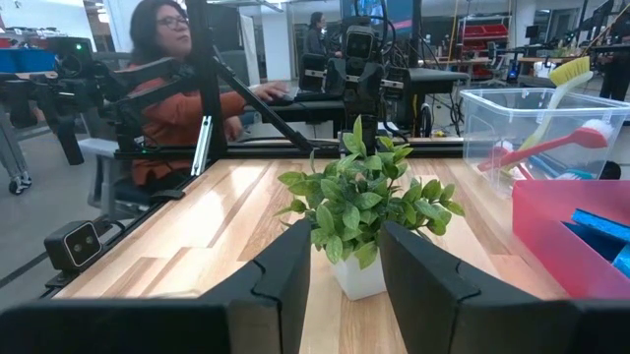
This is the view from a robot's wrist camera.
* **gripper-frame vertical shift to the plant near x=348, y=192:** 5.8 cm down
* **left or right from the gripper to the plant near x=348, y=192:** right
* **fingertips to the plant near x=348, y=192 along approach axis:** 16.9 cm
